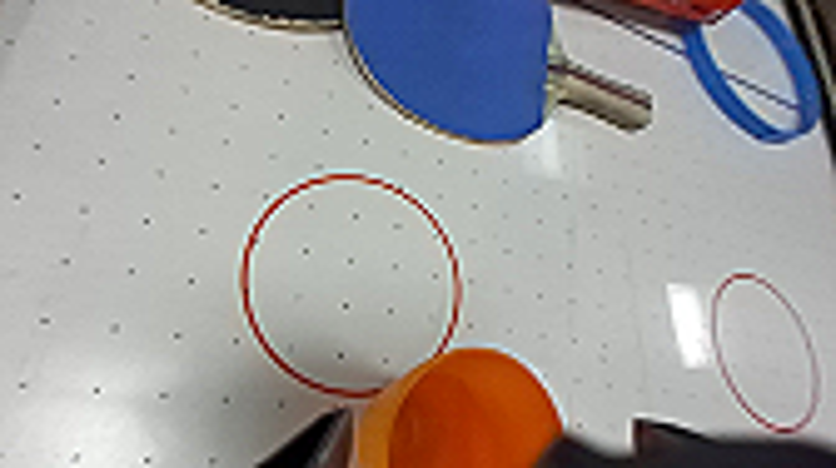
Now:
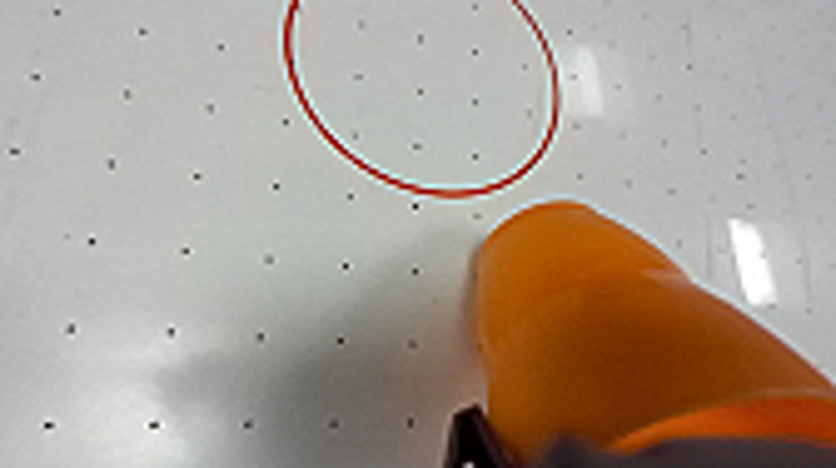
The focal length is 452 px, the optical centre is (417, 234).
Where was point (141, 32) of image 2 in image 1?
[126, 269]
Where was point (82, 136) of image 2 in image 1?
[70, 366]
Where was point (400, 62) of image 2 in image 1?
[332, 280]
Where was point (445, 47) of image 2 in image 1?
[370, 264]
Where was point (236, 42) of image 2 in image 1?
[201, 273]
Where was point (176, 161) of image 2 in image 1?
[143, 382]
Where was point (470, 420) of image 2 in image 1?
on the gripper
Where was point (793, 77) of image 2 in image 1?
[654, 267]
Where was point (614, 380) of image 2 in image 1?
on the gripper
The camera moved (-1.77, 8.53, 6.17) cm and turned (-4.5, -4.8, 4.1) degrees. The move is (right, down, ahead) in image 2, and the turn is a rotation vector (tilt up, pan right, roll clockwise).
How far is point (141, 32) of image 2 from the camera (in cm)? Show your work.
In image 1: (126, 269)
Lens distortion: small
With the camera's turn undone = (126, 269) rotated by (4.5, 4.8, -4.1) degrees = (180, 251)
Disparity in y = 251 - 32 = 219 px
Pixels from centre = 251 - 234 = 17 px
Depth = (focal length * move down - pixels from centre * move ahead) / disparity = (452 * 8.53 - 17 * 6.17) / 219 = (3855.56 - 104.89) / 219 = 3750.67 / 219 = 17.1 cm
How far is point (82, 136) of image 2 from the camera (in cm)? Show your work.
In image 1: (70, 366)
Lens distortion: small
With the camera's turn undone = (70, 366) rotated by (4.5, 4.8, -4.1) degrees = (141, 343)
Disparity in y = 343 - 136 = 207 px
Pixels from centre = 343 - 234 = 109 px
Depth = (focal length * move down - pixels from centre * move ahead) / disparity = (452 * 8.53 - 109 * 6.17) / 207 = (3855.56 - 672.53) / 207 = 3183.03 / 207 = 15.4 cm
